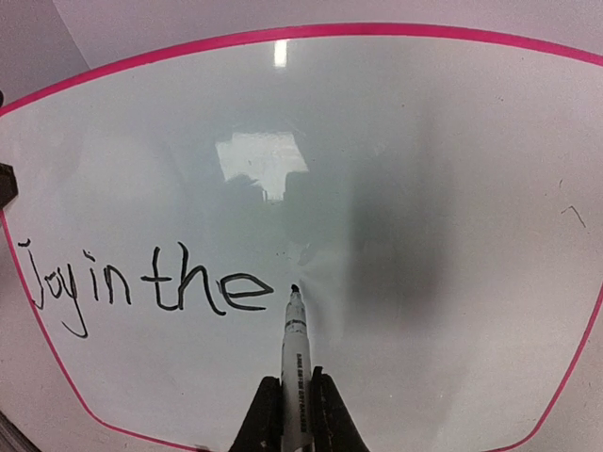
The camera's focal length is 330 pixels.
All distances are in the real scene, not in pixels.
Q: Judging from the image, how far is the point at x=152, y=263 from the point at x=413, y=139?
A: Somewhere around 15.3 cm.
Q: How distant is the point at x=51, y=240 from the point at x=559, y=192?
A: The distance is about 31.4 cm.
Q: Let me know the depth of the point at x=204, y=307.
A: It's about 18.0 cm away.
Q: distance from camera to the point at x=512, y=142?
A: It's roughly 12.9 cm from the lens.
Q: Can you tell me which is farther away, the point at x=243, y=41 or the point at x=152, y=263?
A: That's the point at x=152, y=263.
